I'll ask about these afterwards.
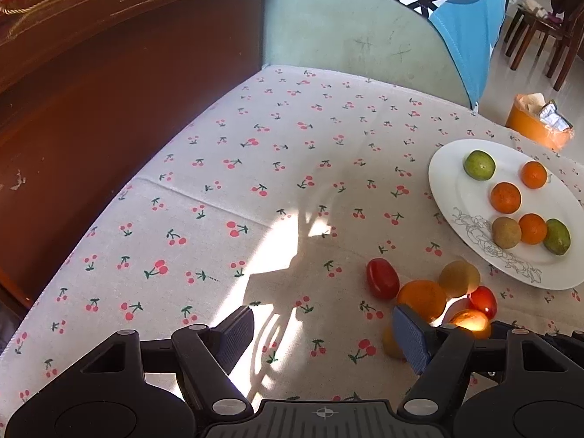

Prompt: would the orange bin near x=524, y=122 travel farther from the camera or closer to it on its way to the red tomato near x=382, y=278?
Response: closer

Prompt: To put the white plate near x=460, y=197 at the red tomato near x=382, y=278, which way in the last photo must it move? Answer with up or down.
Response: down

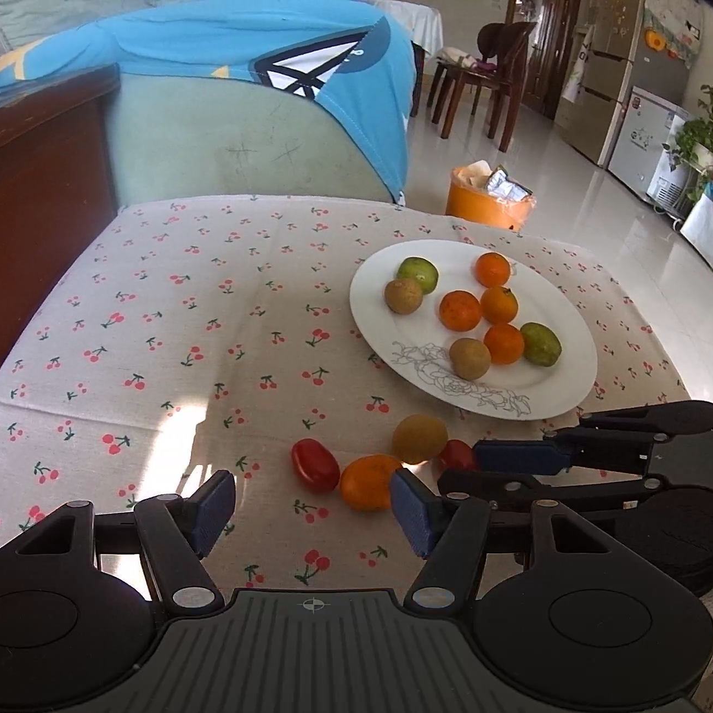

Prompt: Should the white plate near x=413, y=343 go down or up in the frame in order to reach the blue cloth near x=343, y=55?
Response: up

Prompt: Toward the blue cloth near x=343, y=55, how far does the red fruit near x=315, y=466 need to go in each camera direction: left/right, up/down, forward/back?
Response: right 2.5 cm, up 34.4 cm and forward 9.0 cm

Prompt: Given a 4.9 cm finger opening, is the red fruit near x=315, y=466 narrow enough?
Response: yes

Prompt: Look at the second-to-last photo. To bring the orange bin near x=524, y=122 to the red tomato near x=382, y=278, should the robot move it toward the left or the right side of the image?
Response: left

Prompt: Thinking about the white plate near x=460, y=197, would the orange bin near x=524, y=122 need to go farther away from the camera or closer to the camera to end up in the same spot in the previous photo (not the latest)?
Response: closer

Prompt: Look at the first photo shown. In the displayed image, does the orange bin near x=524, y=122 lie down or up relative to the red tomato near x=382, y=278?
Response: up

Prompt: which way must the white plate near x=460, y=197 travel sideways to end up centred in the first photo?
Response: left

